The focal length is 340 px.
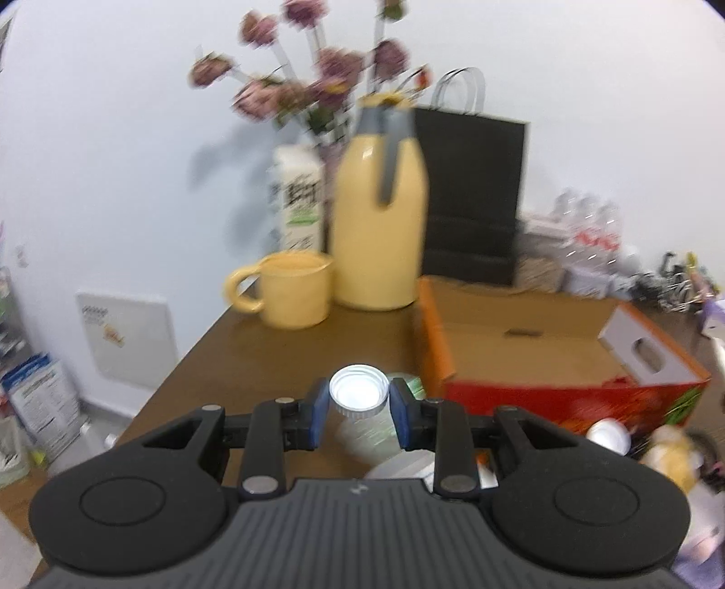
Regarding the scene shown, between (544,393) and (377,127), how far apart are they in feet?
1.254

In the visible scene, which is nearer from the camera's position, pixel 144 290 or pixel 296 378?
pixel 296 378

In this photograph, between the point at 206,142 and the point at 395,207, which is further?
the point at 206,142

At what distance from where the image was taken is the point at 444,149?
0.547m

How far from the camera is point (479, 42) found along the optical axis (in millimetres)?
529

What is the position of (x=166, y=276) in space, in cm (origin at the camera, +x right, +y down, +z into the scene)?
(-51.8, -7.1, 79.9)

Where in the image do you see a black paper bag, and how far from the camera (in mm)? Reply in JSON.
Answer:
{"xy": [471, 195], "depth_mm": 567}

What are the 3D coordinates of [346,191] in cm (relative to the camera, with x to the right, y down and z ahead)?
(-2.0, -15.4, 45.5)

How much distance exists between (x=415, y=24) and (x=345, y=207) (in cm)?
47.7

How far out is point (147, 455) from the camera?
0.199 ft

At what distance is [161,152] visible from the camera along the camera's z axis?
67.2cm

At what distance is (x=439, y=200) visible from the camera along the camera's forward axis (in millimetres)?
581

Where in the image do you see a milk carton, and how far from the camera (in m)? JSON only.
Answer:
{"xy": [299, 200], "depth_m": 0.533}

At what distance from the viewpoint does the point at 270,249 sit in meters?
0.752

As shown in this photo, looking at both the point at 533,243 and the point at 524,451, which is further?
the point at 533,243

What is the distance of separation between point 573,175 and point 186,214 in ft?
3.031

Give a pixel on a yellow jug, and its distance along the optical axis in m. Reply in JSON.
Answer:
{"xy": [379, 218], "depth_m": 0.448}

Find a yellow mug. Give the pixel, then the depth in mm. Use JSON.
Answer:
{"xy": [290, 290], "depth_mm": 415}

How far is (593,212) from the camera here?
2.087 feet

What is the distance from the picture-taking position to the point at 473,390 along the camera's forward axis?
222mm

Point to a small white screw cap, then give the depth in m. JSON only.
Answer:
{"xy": [359, 393], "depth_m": 0.142}

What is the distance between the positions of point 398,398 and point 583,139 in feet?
2.603
